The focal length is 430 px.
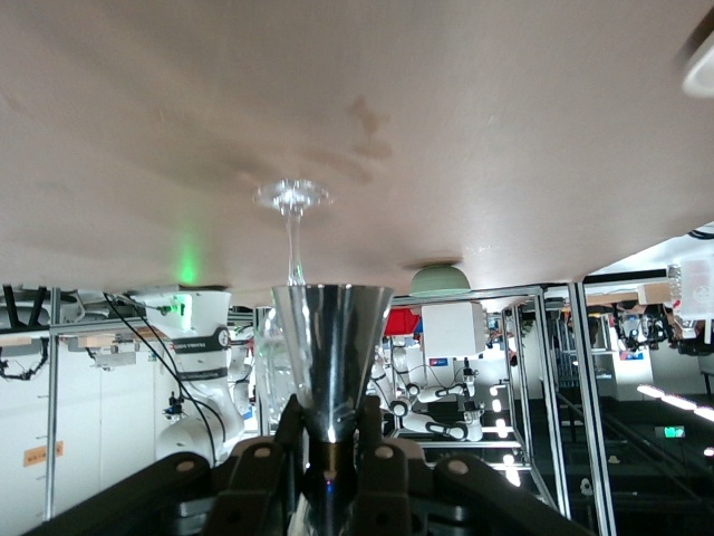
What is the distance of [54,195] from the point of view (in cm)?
35.4

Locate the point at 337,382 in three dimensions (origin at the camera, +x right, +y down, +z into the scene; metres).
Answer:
(-0.007, 0.034, 0.134)

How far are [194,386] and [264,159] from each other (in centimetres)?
79.0

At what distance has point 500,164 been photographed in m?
0.358

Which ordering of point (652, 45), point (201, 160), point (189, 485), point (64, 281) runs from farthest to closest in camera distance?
point (64, 281) → point (201, 160) → point (652, 45) → point (189, 485)

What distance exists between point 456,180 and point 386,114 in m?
0.146

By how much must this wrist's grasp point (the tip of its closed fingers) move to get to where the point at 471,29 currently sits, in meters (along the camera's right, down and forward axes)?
(0.060, -0.170, 0.027)

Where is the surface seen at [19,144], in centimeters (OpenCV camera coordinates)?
(-21.0, -7.9, 26.4)

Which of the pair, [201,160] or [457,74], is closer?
[457,74]

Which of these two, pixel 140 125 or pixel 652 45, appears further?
pixel 140 125

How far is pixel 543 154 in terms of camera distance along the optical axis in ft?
1.123

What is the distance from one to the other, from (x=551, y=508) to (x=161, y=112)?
0.254 m

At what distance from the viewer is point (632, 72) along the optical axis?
23.3 centimetres

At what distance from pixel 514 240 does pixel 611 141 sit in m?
0.386

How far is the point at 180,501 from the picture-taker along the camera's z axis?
0.104m

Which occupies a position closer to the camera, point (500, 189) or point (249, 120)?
point (249, 120)

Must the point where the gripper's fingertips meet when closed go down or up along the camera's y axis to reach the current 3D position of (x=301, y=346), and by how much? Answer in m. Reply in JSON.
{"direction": "up", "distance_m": 0.039}

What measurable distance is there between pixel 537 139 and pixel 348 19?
18.8 centimetres

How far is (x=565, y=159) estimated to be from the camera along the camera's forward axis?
1.161 feet

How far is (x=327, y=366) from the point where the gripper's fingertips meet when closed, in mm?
46

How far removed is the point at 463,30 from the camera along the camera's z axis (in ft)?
0.628

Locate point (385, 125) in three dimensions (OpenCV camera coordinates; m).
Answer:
(0.016, -0.094, 0.276)

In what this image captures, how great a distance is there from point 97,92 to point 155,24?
0.066 meters

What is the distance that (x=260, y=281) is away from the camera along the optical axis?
989 mm

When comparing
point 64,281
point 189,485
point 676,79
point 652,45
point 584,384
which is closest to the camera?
point 189,485

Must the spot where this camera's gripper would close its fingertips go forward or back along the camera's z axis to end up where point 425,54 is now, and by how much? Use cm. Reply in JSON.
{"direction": "forward", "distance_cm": 4.1}

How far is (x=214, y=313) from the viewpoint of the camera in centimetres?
100.4
